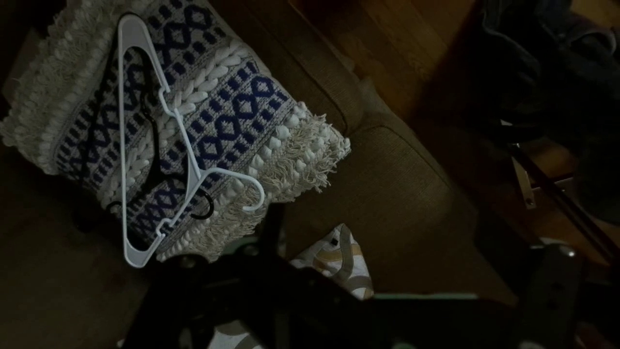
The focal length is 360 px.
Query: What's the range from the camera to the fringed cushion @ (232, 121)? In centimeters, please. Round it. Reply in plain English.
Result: From the viewpoint of this photo, the fringed cushion @ (232, 121) is 51 cm away.
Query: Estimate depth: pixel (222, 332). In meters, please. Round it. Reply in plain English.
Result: Along the camera's viewing axis, pixel (222, 332) is 0.60 m out.
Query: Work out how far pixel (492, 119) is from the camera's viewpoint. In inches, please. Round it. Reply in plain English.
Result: The estimated depth of pixel (492, 119) from the camera is 37 in.
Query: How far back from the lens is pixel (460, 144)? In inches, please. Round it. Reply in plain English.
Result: Relative to the camera, pixel (460, 144) sits at a depth of 41 in.
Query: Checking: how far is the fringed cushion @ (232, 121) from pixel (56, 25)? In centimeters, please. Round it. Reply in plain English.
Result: Measured point to point, the fringed cushion @ (232, 121) and pixel (56, 25) are 31 cm apart.
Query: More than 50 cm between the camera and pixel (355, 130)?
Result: yes
